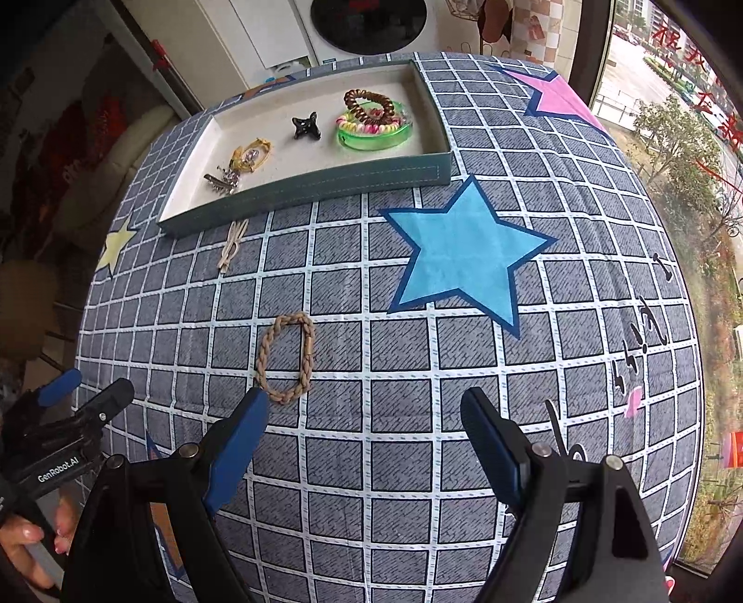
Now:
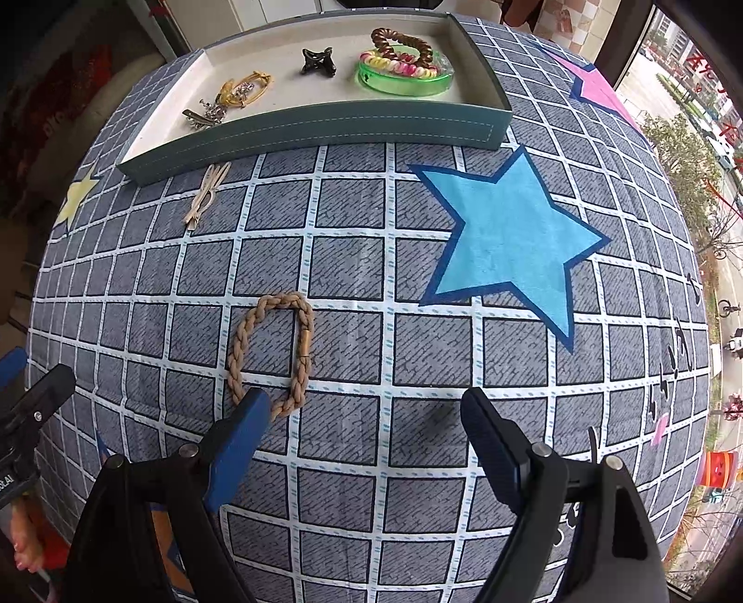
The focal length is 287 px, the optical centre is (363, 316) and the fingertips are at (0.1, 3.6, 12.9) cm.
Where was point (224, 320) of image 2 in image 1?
[252, 336]
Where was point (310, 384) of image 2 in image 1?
[313, 375]
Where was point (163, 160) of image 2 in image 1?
[195, 219]
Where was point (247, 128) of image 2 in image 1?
[259, 194]
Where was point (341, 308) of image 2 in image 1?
[332, 320]
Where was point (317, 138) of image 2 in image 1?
[310, 197]
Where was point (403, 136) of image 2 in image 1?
[372, 187]
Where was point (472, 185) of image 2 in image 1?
[427, 218]
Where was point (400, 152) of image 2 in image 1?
[372, 200]
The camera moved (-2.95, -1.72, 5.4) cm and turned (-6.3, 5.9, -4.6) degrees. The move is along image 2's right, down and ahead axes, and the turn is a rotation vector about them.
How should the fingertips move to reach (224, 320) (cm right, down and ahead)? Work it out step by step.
Match in image 1: (252, 336)
Lens distortion: small
With the camera's turn undone = (252, 336) rotated by (6.3, -5.9, 4.6) degrees = (216, 294)
Disparity in y = 294 - 320 = -26 px
Pixels from centre = 294 - 316 = -22 px
Depth = (focal length × move down - pixels from centre × move ahead) / disparity = (287 × (-1.72) - (-22) × 5.4) / (-26) = (-493.64 - (-118.8)) / (-26) = -374.84 / (-26) = 14.4 cm
Right of the camera ≈ -7.7 cm
Down from the camera ≈ 0.2 cm
Offset = (right, down, depth) - fingertips = (-7.7, 0.2, 14.4) - (0.1, 3.6, 12.9) = (-7.8, -3.4, 1.5) cm
Is that point where the fingertips would close? no
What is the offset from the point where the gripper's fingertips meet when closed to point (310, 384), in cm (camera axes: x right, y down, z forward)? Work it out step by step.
Match in image 1: (313, 375)
Lens distortion: small
With the camera's turn undone = (313, 375) rotated by (6.3, -5.9, 4.6) degrees = (280, 338)
Disparity in y = 338 - 384 = -46 px
Pixels from centre = 338 - 316 = 22 px
Depth = (focal length × move down - pixels from centre × move ahead) / disparity = (287 × (-1.72) - 22 × 5.4) / (-46) = (-493.64 - 118.8) / (-46) = -612.44 / (-46) = 13.3 cm
Right of the camera = (x - centre x) × depth / focal length = (310 - 363) × 13.3 / 287 = -2.5 cm
Down from the camera = (y - centre y) × depth / focal length = (384 - 316) × 13.3 / 287 = 3.2 cm
Offset = (right, down, depth) - fingertips = (-2.5, 3.2, 13.3) - (0.1, 3.6, 12.9) = (-2.6, -0.4, 0.4) cm
Is that point where the fingertips would close? maybe
